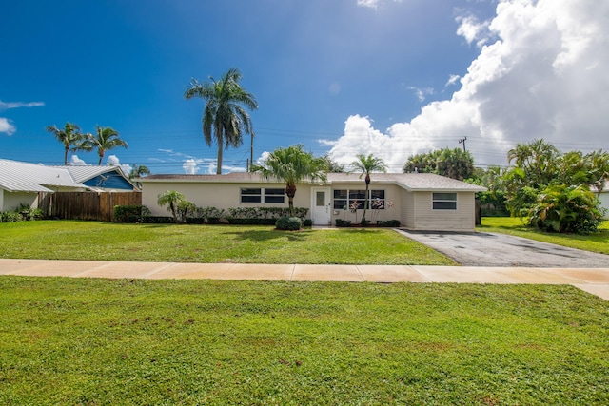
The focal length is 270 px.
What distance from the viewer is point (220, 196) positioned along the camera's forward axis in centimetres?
1684

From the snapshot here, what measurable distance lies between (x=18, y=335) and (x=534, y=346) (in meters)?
5.42

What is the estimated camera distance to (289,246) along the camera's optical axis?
8.68 m

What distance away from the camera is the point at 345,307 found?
3.81 m

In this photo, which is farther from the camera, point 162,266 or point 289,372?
point 162,266

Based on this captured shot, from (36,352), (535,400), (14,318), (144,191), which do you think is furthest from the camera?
(144,191)

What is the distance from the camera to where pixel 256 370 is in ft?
7.83

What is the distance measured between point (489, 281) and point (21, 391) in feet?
20.9

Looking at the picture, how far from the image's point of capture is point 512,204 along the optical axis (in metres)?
17.6

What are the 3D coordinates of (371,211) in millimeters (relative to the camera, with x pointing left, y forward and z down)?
(-4046, 16516, 516)

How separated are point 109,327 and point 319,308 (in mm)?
2514

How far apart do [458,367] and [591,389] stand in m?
0.96

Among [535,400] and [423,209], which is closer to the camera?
[535,400]

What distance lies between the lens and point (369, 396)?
2.08m

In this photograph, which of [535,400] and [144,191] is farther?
[144,191]

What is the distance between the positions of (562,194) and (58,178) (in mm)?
33437

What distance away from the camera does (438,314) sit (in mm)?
3617

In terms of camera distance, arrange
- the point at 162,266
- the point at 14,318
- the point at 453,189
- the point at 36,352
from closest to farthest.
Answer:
the point at 36,352
the point at 14,318
the point at 162,266
the point at 453,189

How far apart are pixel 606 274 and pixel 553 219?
10.3m

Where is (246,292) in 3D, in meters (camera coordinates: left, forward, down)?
(0.93, 4.42, 1.44)

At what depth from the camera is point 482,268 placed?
20.2 ft

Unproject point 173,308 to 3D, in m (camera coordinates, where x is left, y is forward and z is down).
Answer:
(1.78, 3.72, 1.44)

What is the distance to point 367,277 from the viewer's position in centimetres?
534
